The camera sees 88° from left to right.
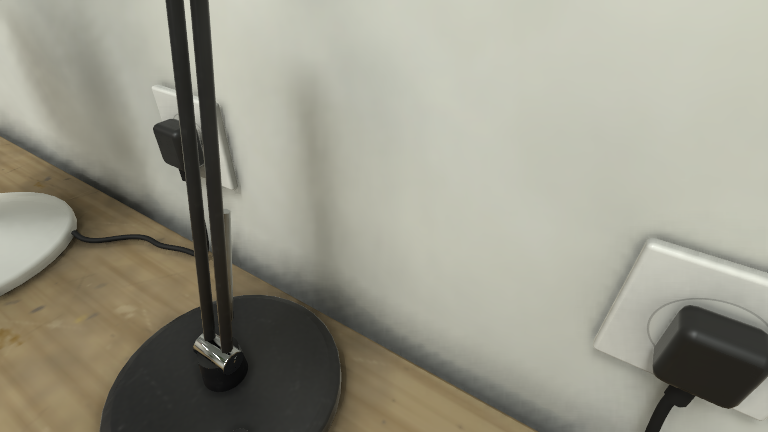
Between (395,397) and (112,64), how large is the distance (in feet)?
1.34

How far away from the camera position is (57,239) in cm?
42.6

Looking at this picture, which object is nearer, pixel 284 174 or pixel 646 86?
pixel 646 86

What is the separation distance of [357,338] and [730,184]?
0.28 metres

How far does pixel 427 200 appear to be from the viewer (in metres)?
0.26

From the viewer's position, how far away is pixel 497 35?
0.621 feet

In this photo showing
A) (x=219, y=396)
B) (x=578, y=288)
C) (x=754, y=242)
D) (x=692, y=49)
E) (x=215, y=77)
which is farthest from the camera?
(x=215, y=77)

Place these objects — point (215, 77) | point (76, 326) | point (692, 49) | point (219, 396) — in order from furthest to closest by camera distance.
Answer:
point (76, 326) > point (215, 77) > point (219, 396) > point (692, 49)

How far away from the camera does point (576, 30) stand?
171mm

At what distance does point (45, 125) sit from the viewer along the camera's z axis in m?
0.58

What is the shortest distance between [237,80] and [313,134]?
77mm

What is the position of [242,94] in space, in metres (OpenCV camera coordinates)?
(-0.110, -0.095, 0.310)

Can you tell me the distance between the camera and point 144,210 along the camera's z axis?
0.54 metres

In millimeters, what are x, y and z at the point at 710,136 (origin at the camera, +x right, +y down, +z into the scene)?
(135, -33, 165)

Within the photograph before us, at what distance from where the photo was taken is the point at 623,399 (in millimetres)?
258

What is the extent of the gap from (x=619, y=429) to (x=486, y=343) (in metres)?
0.10

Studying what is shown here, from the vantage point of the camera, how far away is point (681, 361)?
0.609 ft

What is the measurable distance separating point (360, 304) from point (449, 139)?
0.643 ft

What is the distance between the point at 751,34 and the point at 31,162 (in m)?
0.79

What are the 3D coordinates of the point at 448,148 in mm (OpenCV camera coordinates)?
(38, -40, 235)

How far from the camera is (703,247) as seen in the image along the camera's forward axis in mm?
187

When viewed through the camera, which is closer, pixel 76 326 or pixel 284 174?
pixel 284 174

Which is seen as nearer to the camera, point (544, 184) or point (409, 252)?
point (544, 184)
